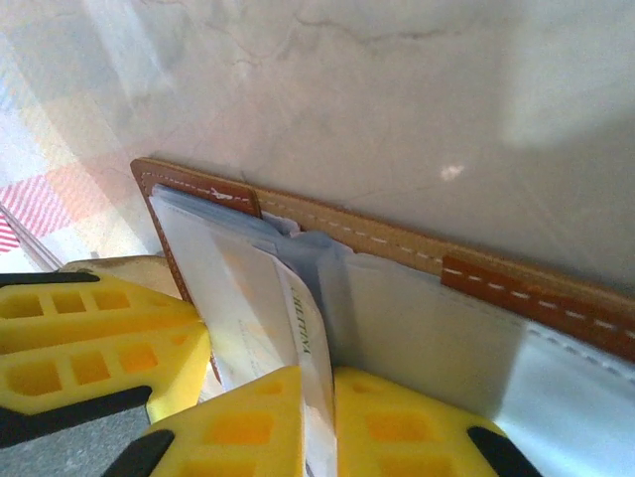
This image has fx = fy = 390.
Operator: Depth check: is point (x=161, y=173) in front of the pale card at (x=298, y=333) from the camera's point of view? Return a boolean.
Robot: False
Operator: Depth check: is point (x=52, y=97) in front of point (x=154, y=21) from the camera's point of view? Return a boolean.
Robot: False
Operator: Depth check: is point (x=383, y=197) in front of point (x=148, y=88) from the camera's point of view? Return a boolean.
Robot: True
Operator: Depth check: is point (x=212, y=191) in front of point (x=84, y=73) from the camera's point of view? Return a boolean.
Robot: True
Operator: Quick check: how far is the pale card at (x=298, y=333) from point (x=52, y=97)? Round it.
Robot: In the real scene, the pale card at (x=298, y=333) and point (x=52, y=97) are separated by 0.14 m, point to point.
